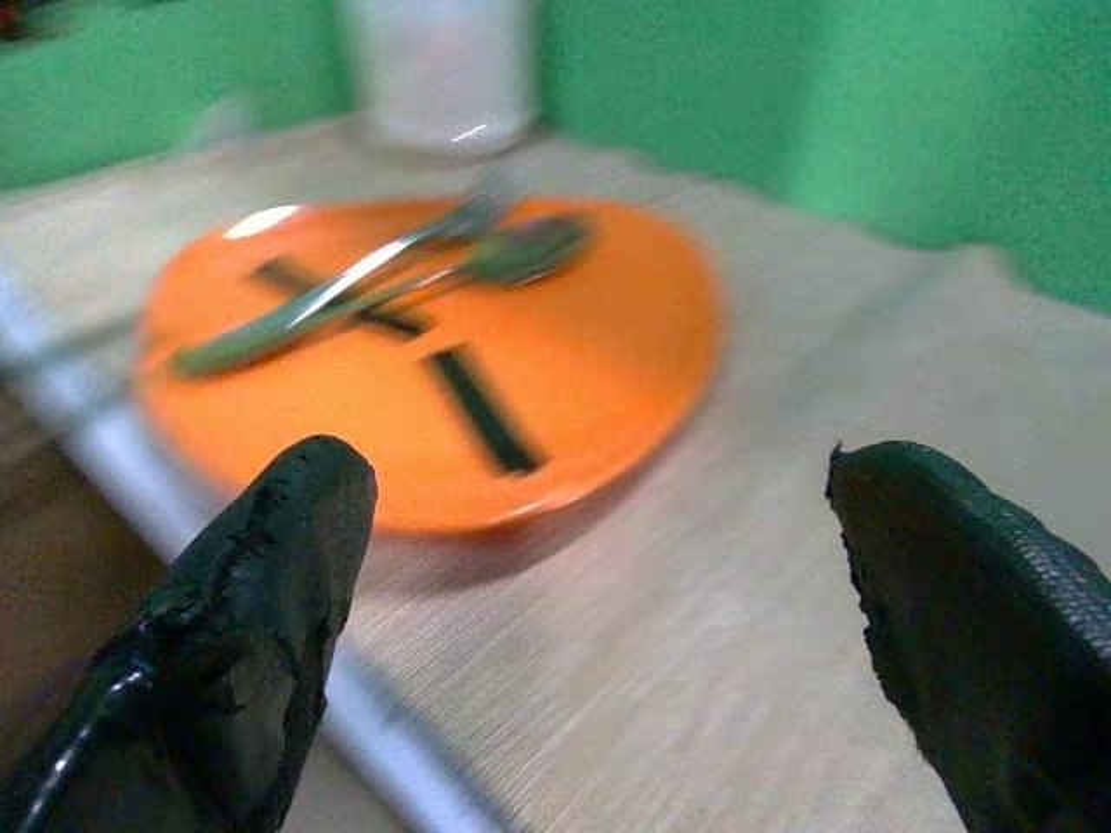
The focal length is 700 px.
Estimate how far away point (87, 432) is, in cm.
26.8
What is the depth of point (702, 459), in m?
0.241
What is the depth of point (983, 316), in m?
0.308
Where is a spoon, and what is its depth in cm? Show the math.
Position in the image: (523, 252)
Opposite edges: (174, 369), (588, 232)
Span in pixels = sqrt((588 - 174)**2 + (369 - 232)**2) = 436 px
True span ~ 18.9 cm
Depth = focal length * true span / span in pixels = 700 * 18.9 / 436 = 30.3 cm
